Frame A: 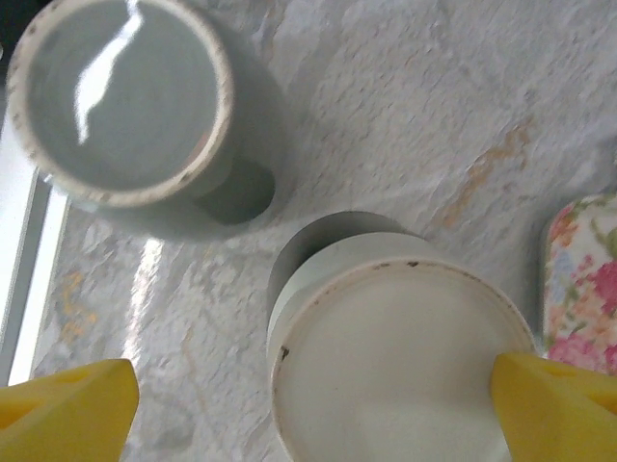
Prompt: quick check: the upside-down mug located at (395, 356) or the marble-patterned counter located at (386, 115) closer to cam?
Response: the upside-down mug

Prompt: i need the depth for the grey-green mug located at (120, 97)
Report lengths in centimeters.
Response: about 9.0 cm

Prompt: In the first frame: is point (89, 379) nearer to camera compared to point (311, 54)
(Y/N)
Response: Y

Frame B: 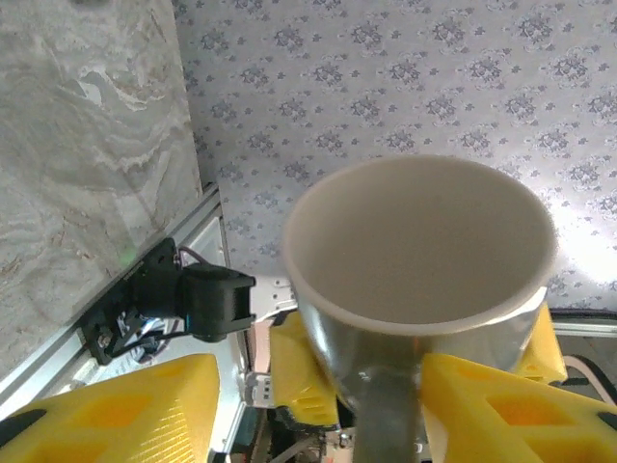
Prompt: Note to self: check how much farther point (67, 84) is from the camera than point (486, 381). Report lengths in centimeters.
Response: about 29.3 cm

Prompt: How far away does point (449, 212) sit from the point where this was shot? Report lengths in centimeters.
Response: about 14.0 cm

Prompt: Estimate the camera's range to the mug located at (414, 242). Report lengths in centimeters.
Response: about 15.2 cm

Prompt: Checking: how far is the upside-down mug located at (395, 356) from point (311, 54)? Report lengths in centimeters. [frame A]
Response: about 15.4 cm

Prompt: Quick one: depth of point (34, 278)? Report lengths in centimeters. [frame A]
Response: about 19.0 cm

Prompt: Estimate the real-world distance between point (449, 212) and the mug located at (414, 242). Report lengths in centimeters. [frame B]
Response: about 2.0 cm

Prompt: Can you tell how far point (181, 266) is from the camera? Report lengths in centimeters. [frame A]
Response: about 19.0 cm

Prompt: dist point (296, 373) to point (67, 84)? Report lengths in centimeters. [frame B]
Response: about 37.7 cm

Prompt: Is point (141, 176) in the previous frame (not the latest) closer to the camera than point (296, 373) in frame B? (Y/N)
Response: Y

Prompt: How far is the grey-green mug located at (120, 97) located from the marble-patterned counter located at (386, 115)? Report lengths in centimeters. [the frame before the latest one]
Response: about 13.2 cm

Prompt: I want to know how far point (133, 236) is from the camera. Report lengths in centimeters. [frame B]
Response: about 48.1 cm

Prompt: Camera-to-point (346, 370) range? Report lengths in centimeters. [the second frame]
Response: about 10.8 cm

